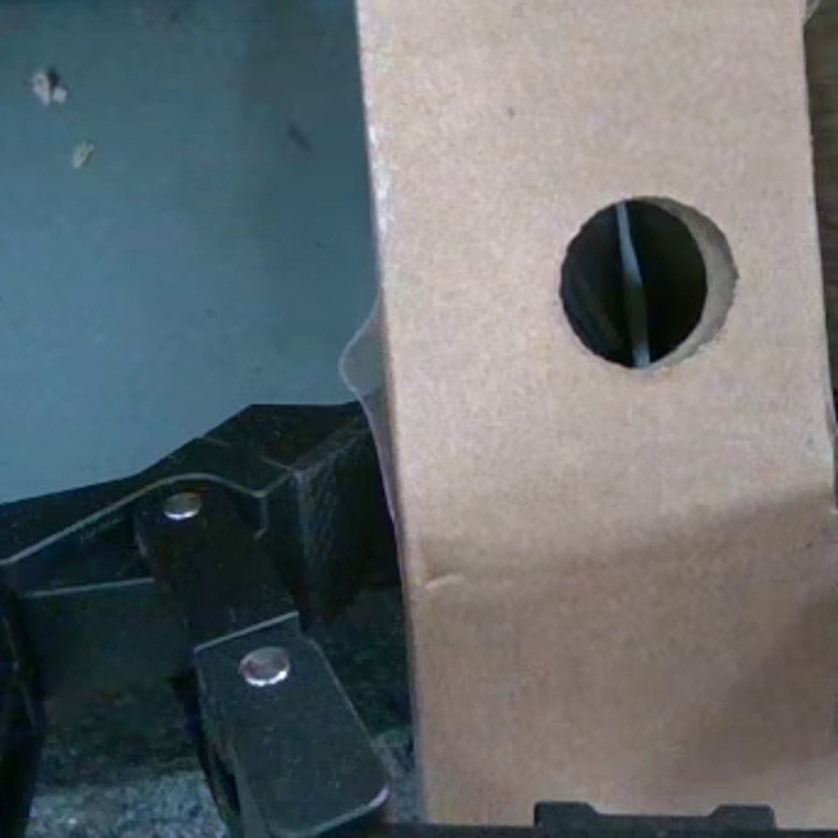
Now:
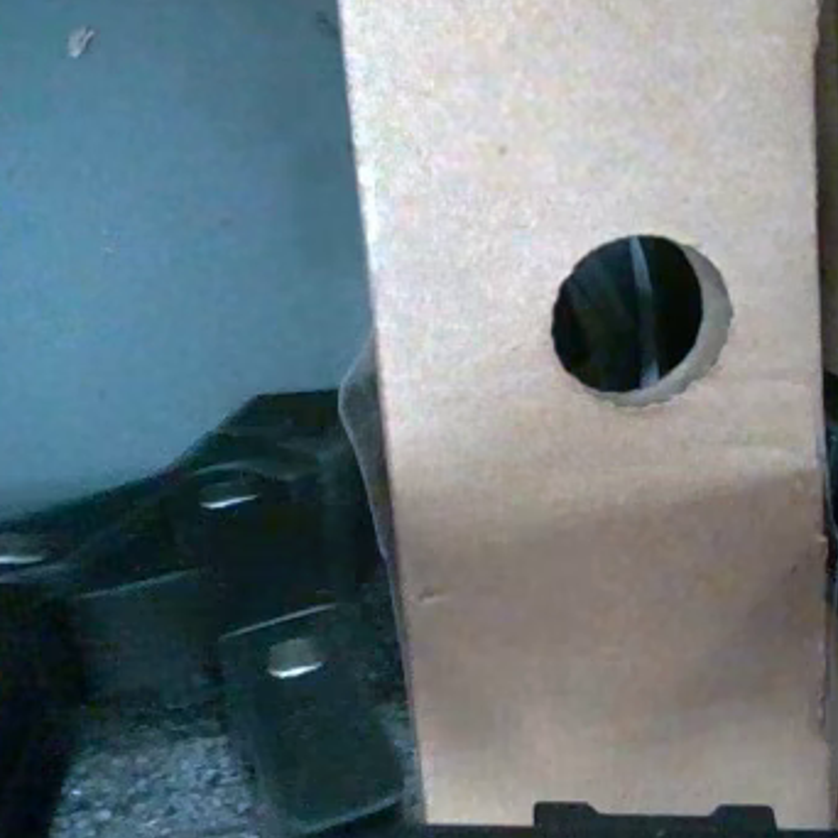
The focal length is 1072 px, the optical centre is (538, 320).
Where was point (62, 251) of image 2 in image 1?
[60, 339]
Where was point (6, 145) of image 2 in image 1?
[13, 245]
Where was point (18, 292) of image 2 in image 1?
[19, 376]
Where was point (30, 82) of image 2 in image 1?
[37, 190]
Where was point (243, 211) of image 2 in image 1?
[224, 303]
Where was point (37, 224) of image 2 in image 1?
[39, 315]
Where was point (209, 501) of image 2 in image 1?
on the gripper
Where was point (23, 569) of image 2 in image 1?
on the gripper
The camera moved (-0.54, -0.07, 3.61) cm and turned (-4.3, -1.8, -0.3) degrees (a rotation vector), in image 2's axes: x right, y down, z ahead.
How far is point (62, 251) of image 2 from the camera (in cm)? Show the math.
In image 1: (60, 339)
Lens distortion: small
Corrected for the turn = (60, 339) rotated by (4.3, 1.8, 0.3) degrees = (99, 256)
Disparity in x = 99 - 62 = 37 px
Pixels from centre = 99 - 538 = -439 px
Depth = (focal length · move right - pixels from centre · move ahead) / disparity = (1072 · (-0.54) - (-439) · 3.61) / 37 = (-578.88 - (-1584.79)) / 37 = 1005.91 / 37 = 27.2 cm
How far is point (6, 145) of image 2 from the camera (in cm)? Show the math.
In image 1: (13, 245)
Lens distortion: small
Corrected for the turn = (13, 245) rotated by (4.3, 1.8, 0.3) degrees = (51, 163)
Disparity in x = 51 - 6 = 45 px
Pixels from centre = 51 - 538 = -487 px
Depth = (focal length · move right - pixels from centre · move ahead) / disparity = (1072 · (-0.54) - (-487) · 3.61) / 45 = (-578.88 - (-1758.07)) / 45 = 1179.19 / 45 = 26.2 cm
